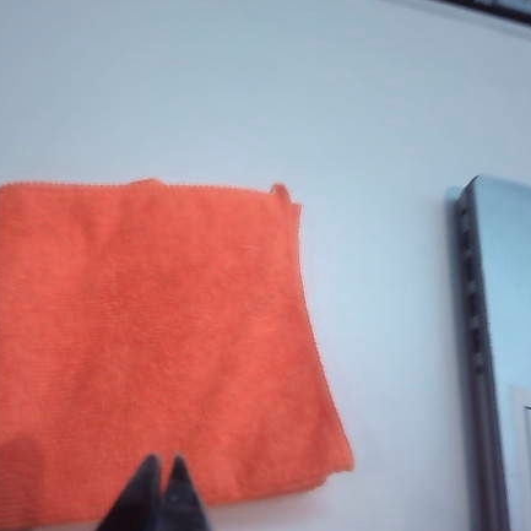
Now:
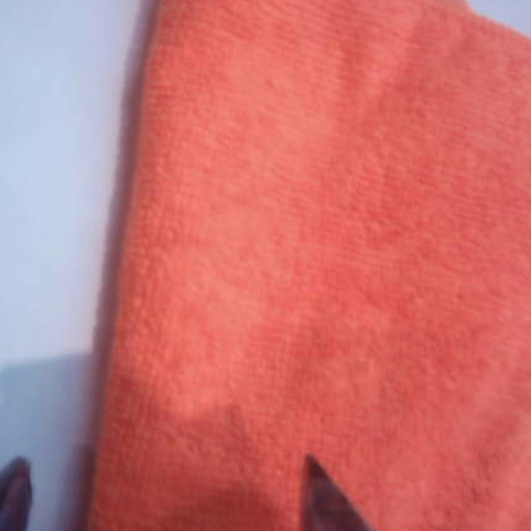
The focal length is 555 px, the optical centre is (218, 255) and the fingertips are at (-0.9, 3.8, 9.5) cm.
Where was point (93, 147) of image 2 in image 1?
out of view
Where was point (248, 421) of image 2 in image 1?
[50, 418]
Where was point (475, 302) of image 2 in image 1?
[177, 325]
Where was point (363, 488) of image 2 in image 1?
[119, 436]
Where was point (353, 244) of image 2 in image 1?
[104, 315]
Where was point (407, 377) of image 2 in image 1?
[140, 374]
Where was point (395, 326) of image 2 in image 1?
[131, 350]
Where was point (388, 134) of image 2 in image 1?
[114, 256]
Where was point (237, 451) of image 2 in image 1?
[46, 434]
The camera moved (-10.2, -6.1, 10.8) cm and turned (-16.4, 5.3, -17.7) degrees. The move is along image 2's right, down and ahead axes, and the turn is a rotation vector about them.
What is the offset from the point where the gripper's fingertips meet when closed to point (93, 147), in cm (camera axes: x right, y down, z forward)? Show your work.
In image 1: out of view, so can't triangulate
Depth ~ 13.0 cm
Right of the camera = (x - centre x) * depth / focal length = (93 - 218) * 13.0 / 555 = -2.9 cm
Down from the camera = (y - centre y) * depth / focal length = (147 - 255) * 13.0 / 555 = -2.5 cm
From the fingertips = (right, down, depth) - fingertips = (-2.9, -2.5, 13.0) - (-0.9, 3.8, 9.5) = (-2.0, -6.3, 3.5) cm
Between the fingers? no
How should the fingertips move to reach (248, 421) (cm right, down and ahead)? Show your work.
In image 1: (50, 418)
Lens distortion: small
Corrected for the turn = (50, 418) rotated by (16.4, -5.3, 17.7) degrees = (-20, 193)
Disparity in x = -20 - 248 = -268 px
Pixels from centre = -20 - 218 = -238 px
Depth = (focal length * move right - pixels from centre * move ahead) / disparity = (555 * (-10.2) - (-238) * 10.8) / (-268) = (-5661 - (-2570.4)) / (-268) = -3090.6 / (-268) = 11.5 cm
Right of the camera = (x - centre x) * depth / focal length = (248 - 218) * 11.5 / 555 = 0.6 cm
Down from the camera = (y - centre y) * depth / focal length = (421 - 255) * 11.5 / 555 = 3.4 cm
From the fingertips = (right, down, depth) - fingertips = (0.6, 3.4, 11.5) - (-0.9, 3.8, 9.5) = (1.5, -0.4, 2.0) cm
Between the fingers? no
